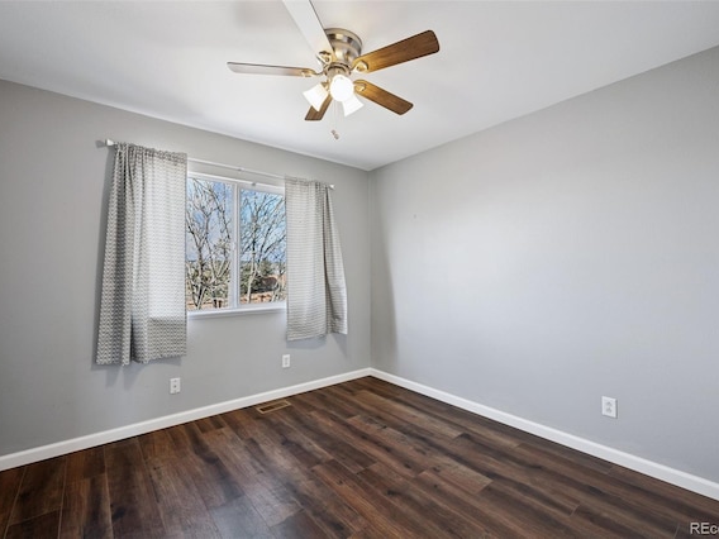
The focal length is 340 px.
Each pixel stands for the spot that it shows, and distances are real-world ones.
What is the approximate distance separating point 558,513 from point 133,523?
84.8 inches

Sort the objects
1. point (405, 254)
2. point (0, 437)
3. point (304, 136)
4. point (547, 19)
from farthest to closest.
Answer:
point (405, 254)
point (304, 136)
point (0, 437)
point (547, 19)

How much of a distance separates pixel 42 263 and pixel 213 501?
1902 mm

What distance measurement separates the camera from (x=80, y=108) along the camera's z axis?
8.08 ft

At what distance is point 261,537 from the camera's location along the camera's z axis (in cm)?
163

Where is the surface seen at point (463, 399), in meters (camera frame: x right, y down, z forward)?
(0.96, 1.18, 3.12)

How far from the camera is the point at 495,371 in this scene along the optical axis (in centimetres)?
287

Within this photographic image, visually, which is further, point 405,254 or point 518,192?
point 405,254

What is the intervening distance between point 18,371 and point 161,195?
146cm

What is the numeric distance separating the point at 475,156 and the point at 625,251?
141cm

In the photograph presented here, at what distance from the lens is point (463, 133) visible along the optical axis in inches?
120

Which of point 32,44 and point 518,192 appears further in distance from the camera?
point 518,192

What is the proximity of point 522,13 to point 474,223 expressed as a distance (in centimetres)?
165

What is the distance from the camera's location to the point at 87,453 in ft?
7.86

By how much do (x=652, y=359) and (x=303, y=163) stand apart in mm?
3288

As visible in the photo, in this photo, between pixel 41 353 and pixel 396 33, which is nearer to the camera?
pixel 396 33

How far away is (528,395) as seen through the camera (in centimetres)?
266

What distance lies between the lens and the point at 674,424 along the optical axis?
198cm

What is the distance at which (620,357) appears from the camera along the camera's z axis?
2182 millimetres

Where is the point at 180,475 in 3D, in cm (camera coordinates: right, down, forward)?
(-110, 127, 214)

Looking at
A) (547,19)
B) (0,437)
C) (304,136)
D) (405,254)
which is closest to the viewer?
(547,19)

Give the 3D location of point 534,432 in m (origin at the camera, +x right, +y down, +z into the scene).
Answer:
(1.34, 1.24, 2.60)

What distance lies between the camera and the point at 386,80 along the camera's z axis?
2.21 m
